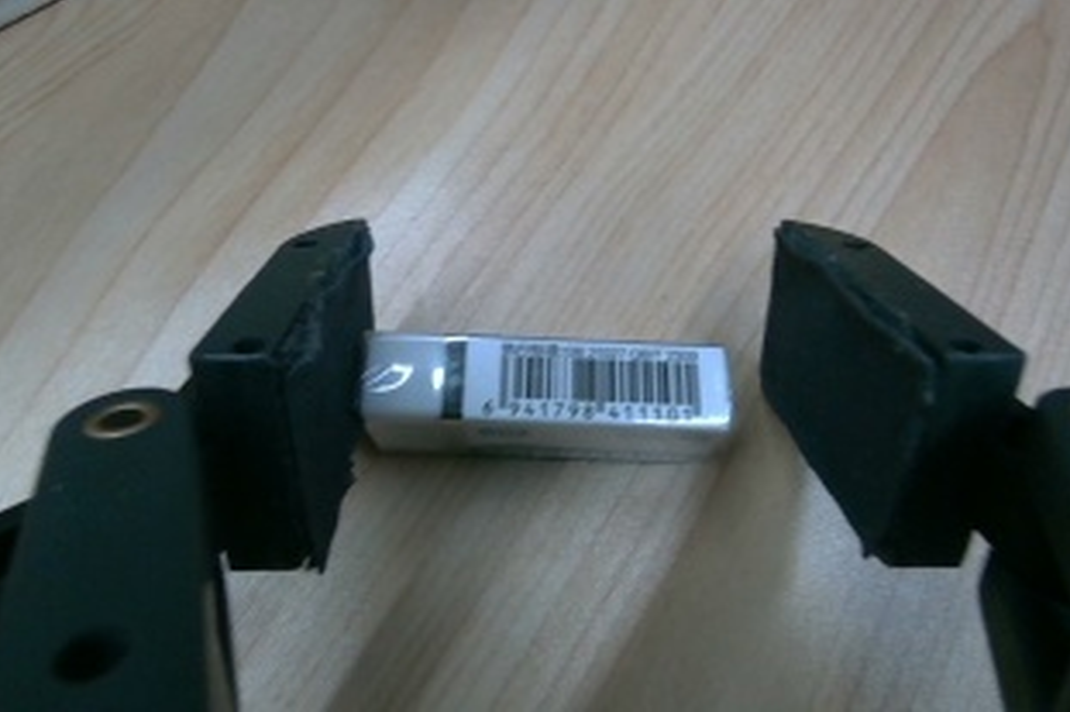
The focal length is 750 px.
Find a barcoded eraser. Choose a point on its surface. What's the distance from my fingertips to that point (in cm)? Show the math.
Where the fingertips would meet: pixel (590, 342), depth ≈ 11.2 cm
Barcoded eraser: pixel (466, 393), depth ≈ 8.6 cm
Ahead = object depth - fingertip depth = 8.6 - 11.2 = -2.6 cm
Right of the fingertips ≈ -1.7 cm
Down from the fingertips ≈ 0.4 cm
Distance = √(ahead² + right² + down²) = √((-2.6)² + (-1.7)² + 0.4²) = 3.1 cm
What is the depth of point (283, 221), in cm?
11.6
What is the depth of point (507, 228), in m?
0.12
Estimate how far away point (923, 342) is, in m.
0.07
